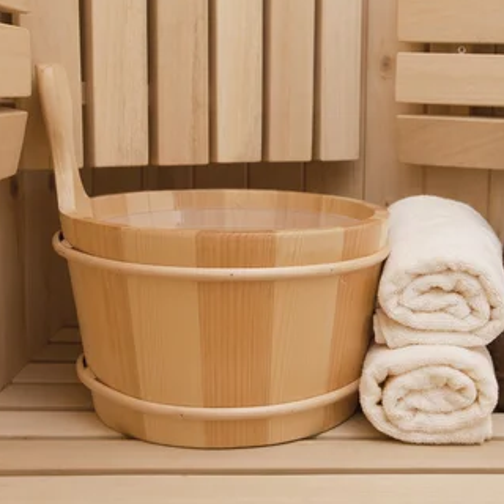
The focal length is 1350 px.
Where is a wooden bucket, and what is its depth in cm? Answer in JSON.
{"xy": [214, 303], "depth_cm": 104.9}
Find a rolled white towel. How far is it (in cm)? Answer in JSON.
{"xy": [441, 276], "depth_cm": 111.6}
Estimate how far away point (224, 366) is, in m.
1.06
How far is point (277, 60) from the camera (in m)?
1.30
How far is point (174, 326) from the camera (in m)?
1.06
